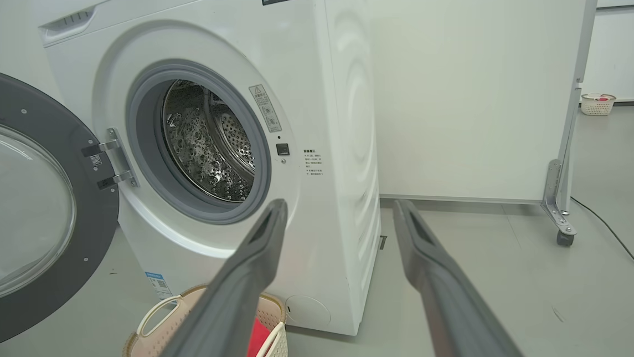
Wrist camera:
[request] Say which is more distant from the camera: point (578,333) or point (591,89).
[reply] point (591,89)
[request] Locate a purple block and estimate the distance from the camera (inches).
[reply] no purple block visible
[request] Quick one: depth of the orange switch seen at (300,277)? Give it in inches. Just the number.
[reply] not in view
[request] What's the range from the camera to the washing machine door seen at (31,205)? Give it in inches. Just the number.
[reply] 18.9
